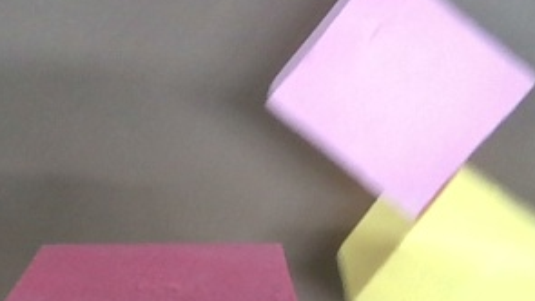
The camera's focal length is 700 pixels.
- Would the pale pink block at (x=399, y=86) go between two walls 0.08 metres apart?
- Yep
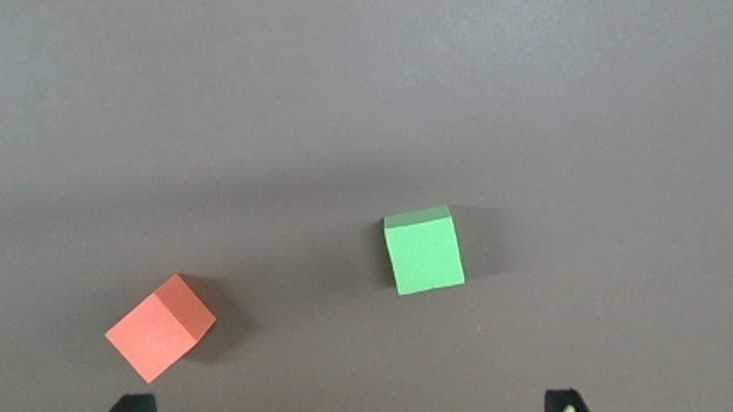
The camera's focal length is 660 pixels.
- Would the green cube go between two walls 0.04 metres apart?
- Nope
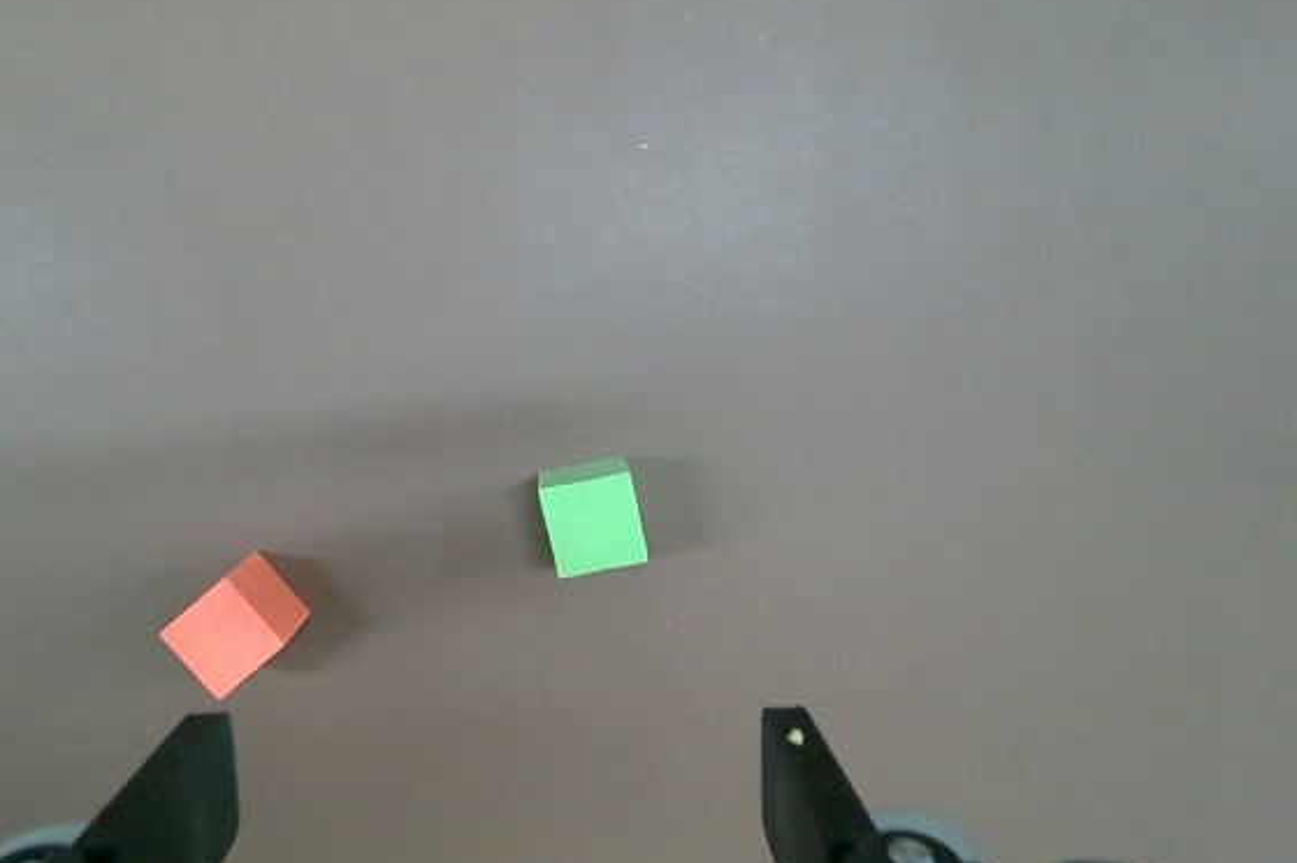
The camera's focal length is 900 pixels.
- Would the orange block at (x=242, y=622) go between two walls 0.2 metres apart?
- Yep
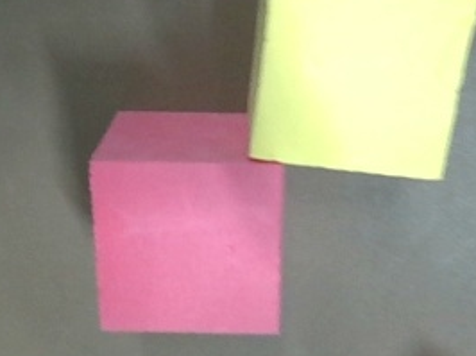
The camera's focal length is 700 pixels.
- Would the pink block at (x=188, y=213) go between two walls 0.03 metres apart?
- Nope
